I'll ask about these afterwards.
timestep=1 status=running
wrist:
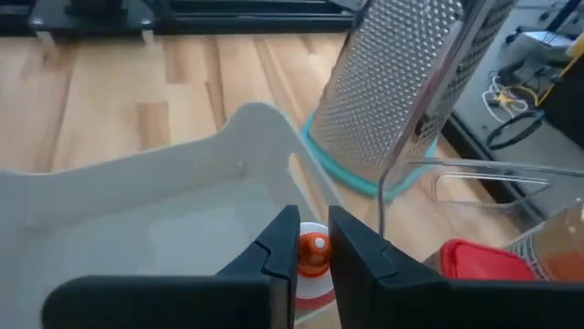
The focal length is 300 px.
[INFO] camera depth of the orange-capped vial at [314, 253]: 93 mm
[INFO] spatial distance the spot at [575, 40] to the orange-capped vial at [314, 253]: 3145 mm
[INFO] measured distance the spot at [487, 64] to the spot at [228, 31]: 2577 mm
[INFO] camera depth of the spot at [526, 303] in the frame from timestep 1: 34 mm
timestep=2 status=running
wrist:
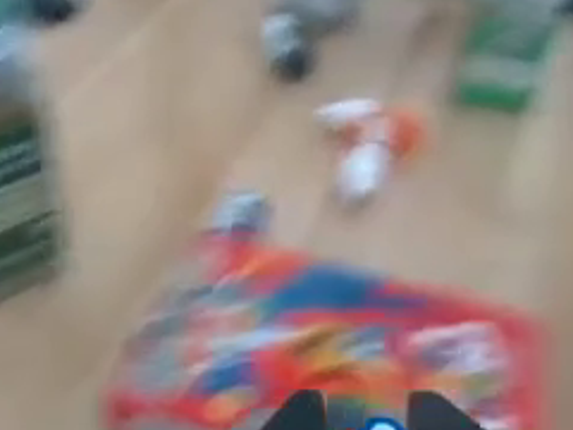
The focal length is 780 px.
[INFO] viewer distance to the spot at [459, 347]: 238 mm
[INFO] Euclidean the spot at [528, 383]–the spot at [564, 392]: 59 mm
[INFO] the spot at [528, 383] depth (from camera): 230 mm
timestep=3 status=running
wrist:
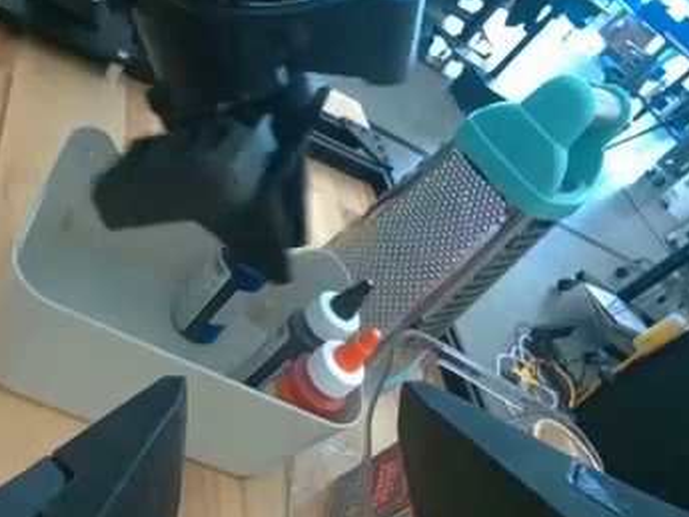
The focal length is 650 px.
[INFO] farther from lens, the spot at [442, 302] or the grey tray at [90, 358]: The spot at [442, 302]
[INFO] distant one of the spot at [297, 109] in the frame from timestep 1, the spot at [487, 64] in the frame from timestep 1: The spot at [487, 64] in the frame from timestep 1
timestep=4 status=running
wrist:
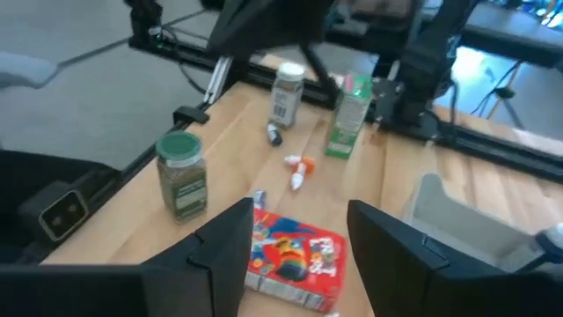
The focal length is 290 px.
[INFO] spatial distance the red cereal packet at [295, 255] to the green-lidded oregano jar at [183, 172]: 143 mm
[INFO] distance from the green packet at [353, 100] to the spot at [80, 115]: 1783 mm
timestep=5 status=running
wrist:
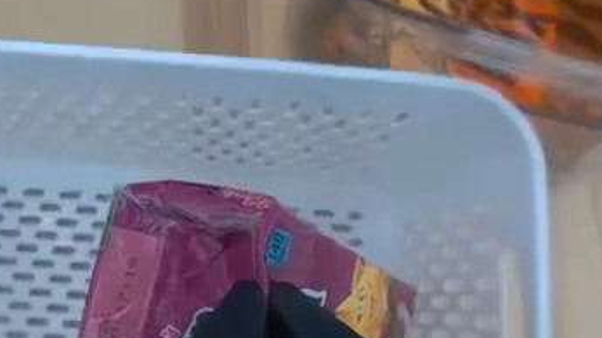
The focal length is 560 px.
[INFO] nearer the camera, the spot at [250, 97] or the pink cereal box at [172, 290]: The pink cereal box at [172, 290]
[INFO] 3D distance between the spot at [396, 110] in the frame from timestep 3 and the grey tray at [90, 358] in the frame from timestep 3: 3472 mm
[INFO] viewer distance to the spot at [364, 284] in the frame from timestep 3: 354 mm
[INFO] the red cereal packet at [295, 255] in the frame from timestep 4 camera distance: 294 mm
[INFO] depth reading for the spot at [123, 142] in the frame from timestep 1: 269 mm
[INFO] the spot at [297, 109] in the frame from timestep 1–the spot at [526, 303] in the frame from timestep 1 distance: 308 mm
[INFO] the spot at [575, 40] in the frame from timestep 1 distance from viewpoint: 2201 mm
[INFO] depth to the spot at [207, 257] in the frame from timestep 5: 112 mm
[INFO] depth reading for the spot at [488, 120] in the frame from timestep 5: 166 mm
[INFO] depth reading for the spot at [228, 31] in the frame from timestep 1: 403 mm
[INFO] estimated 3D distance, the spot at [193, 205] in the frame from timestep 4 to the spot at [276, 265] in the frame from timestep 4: 124 mm
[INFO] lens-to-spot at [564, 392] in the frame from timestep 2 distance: 279 mm
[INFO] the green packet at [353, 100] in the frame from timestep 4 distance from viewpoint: 411 mm
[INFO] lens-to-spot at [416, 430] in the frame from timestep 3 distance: 98 mm
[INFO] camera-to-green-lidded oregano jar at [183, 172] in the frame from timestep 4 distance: 293 mm
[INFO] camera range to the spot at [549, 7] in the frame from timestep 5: 240 mm
